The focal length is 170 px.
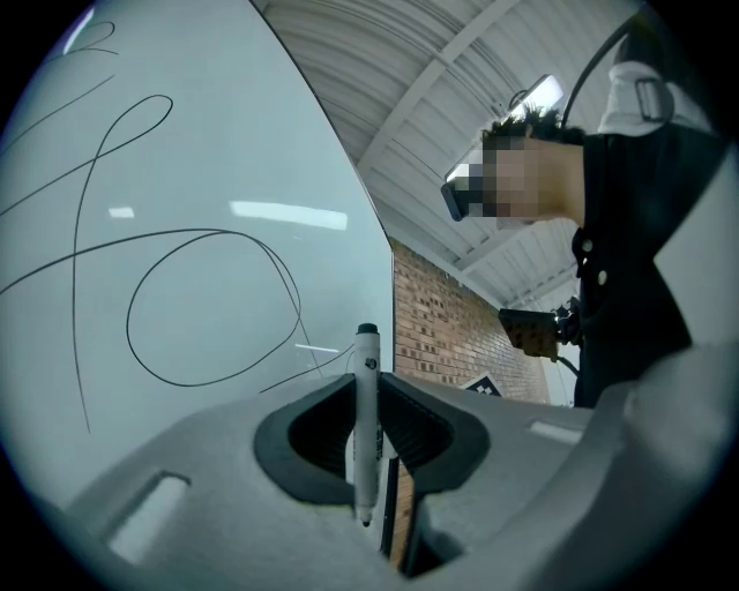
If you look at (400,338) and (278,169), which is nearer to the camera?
(278,169)

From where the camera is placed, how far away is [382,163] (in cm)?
135.0

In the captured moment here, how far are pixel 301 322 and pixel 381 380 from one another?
110 millimetres

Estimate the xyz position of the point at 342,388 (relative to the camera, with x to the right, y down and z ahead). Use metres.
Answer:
(-0.016, 0.055, 0.093)

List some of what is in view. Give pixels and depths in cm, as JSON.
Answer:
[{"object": "white marker", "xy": [366, 423], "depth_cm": 9.8}]

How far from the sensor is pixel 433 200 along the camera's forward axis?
1569 mm

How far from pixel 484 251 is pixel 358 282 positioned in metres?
2.110

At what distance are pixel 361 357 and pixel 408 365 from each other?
101.9 cm

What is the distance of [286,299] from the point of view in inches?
6.34

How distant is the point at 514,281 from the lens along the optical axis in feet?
7.210

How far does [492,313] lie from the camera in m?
2.253

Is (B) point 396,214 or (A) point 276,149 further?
(B) point 396,214

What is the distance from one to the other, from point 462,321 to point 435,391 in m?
1.811

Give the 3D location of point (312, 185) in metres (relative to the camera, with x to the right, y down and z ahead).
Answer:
(-0.087, -0.165, 0.233)

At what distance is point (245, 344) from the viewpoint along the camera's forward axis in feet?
0.371

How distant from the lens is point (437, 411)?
0.201 ft

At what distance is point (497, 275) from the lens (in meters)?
2.160

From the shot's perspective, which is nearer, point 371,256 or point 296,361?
point 296,361
